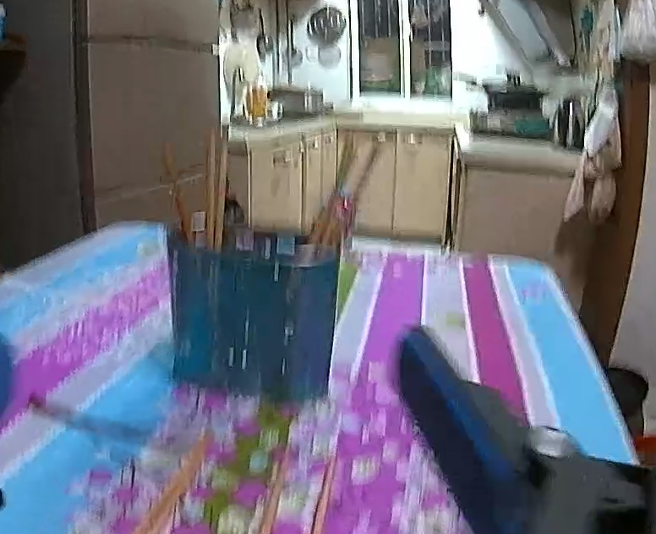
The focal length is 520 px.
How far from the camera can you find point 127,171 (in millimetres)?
1101

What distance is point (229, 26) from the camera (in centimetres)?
273.6

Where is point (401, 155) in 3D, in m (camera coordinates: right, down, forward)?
(0.474, -0.676, 3.170)

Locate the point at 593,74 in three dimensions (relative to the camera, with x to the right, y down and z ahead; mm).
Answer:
(1072, -678, 1727)

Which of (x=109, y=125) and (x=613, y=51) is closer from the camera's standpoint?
(x=109, y=125)

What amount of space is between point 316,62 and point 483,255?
228.3 cm

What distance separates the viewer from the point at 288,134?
232.9 cm

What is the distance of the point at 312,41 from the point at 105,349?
11.163 feet

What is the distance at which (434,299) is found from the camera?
0.663 metres

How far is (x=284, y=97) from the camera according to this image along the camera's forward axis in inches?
120.84

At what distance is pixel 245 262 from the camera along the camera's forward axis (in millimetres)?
392

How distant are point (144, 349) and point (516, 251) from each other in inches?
60.34

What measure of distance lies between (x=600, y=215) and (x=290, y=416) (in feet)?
4.507

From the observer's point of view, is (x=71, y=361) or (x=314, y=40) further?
(x=314, y=40)

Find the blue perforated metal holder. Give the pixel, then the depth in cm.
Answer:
(253, 314), 40.8 cm

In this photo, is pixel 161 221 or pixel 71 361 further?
pixel 161 221

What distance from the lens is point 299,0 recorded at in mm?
3364

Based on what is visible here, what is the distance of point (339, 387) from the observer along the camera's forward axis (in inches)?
18.57
